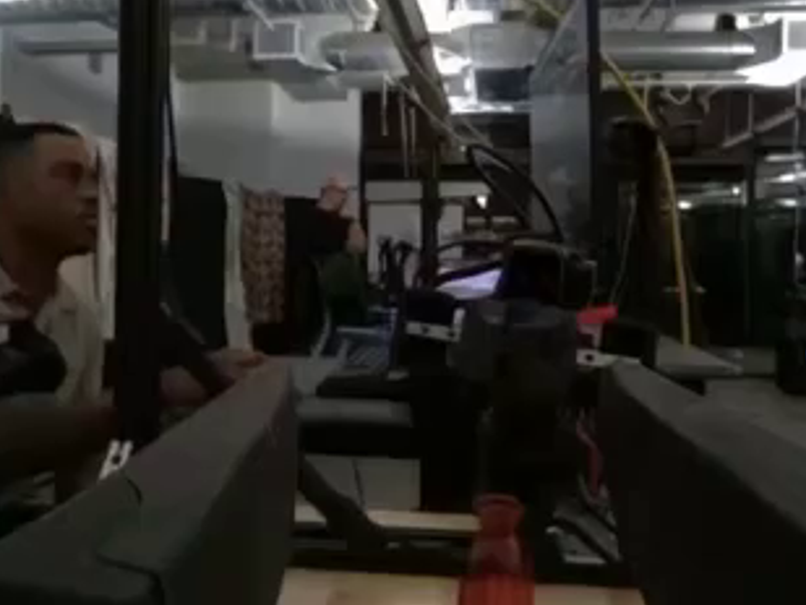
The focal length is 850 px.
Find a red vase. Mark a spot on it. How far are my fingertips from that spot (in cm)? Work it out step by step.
Where the fingertips would meet: pixel (457, 398), depth ≈ 10.9 cm
Red vase: pixel (499, 588), depth ≈ 59.3 cm
Forward = object depth - fingertip depth = 59.3 - 10.9 = 48.4 cm
Right of the fingertips ≈ 7.7 cm
Down from the fingertips ≈ 21.6 cm
Total distance = √(forward² + right² + down²) = √(48.4² + 7.7² + 21.6²) = 53.6 cm
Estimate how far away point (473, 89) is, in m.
5.122
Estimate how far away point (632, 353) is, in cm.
60.8
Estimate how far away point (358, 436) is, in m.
1.130
